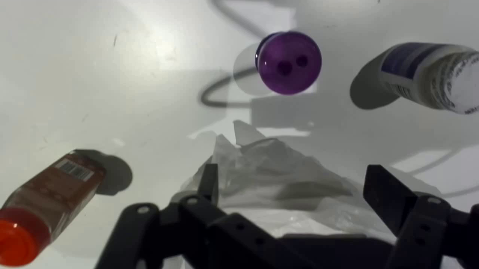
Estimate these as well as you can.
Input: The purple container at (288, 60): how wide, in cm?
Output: around 4.7 centimetres
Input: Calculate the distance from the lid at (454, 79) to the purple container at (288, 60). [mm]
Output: around 104 millimetres
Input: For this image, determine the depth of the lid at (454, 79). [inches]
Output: around 6.8 inches
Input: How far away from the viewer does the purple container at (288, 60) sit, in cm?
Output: around 19.1 centimetres
